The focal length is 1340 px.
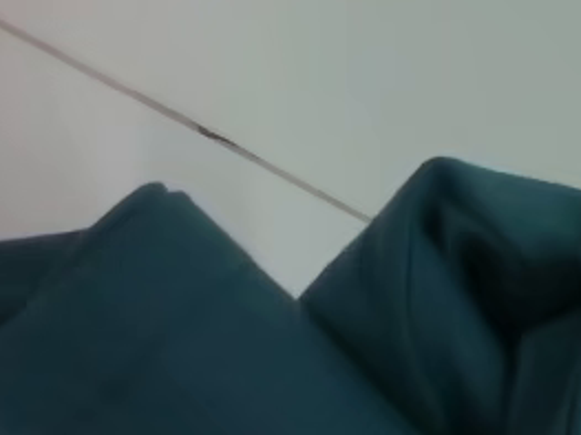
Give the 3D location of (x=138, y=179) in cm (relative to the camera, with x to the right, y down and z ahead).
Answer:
(-4.0, -1.0, 36.3)

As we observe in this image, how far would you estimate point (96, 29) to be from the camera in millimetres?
373

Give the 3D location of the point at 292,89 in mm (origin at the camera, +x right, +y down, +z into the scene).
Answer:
(1, -43, 448)

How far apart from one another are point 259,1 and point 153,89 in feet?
0.271

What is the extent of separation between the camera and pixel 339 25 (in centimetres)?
49.4

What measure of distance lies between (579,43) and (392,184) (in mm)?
290

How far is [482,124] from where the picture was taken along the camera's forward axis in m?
0.571

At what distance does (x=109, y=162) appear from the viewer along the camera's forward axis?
1.166 feet

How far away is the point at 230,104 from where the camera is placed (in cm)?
41.4

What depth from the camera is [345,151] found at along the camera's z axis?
46.2 cm

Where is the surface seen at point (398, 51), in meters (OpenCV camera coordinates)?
(0.042, -0.066, 0.529)

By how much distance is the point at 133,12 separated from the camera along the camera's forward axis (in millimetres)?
392

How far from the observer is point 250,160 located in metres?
0.413

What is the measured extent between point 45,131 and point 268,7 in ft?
0.449

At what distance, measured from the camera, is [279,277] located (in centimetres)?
39.7
